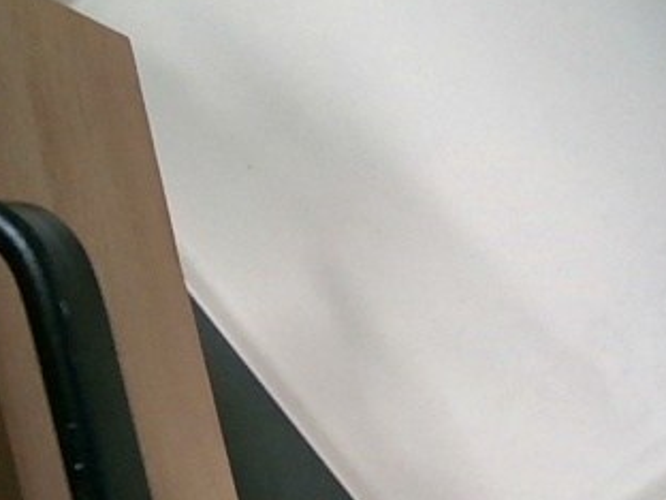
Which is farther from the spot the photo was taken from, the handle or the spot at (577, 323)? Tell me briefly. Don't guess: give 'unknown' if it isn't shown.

The spot at (577, 323) is further.

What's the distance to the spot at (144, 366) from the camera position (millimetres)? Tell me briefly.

Estimated at 214 millimetres.

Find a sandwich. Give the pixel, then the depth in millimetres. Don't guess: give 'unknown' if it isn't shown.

unknown

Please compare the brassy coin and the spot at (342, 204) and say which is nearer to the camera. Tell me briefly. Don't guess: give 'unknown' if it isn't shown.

unknown

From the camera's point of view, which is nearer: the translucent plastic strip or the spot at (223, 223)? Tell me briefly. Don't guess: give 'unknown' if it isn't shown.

unknown

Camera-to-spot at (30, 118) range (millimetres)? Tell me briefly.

The camera is 203 millimetres from the spot at (30, 118).

